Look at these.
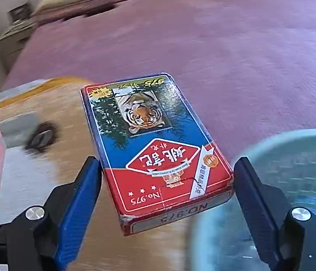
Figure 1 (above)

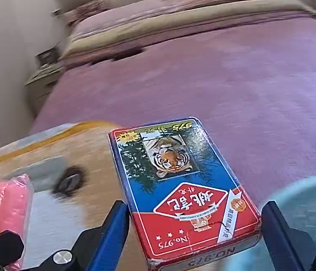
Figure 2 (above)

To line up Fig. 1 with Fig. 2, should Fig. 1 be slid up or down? down
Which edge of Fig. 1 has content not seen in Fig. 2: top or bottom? bottom
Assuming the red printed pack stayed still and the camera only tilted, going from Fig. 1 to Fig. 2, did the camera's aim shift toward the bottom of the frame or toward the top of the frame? toward the top of the frame
